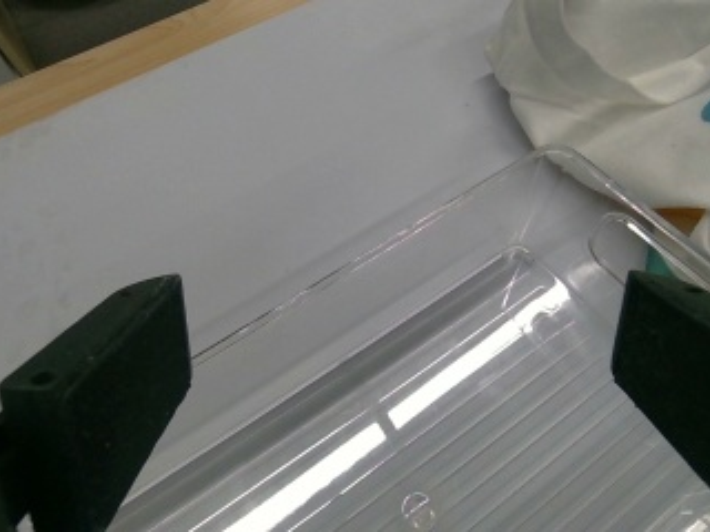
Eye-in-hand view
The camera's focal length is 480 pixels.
Input: How much farther than the point at (635, 435) is the point at (216, 98) from the camera? Round it.
Output: 13 cm
Input: How much farther than the point at (542, 23) is the point at (176, 109) from the camera? Round it.
Output: 7 cm
Input: How much farther than the point at (644, 240) is the point at (114, 118) from the camera? Round it.
Output: 8 cm
